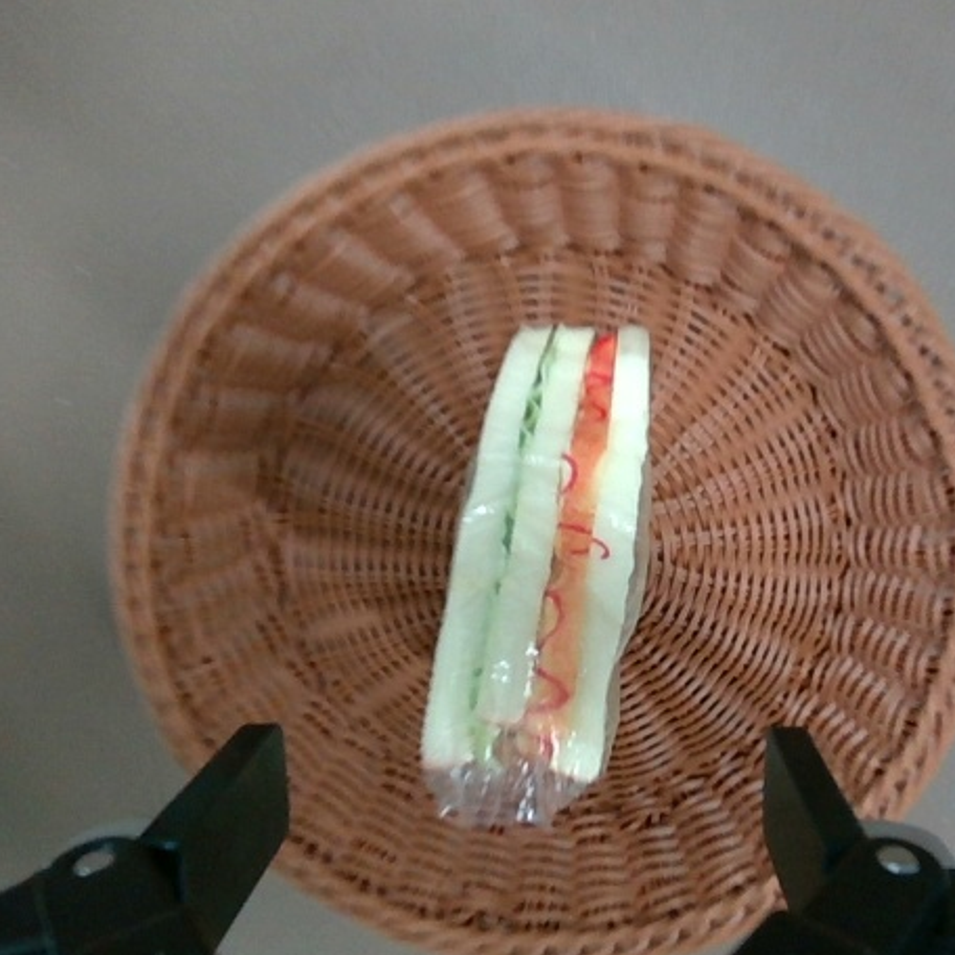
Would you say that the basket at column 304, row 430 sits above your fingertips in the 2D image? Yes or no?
Yes.
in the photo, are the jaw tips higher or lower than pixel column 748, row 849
Higher.
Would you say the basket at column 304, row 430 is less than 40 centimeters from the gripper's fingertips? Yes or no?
Yes.
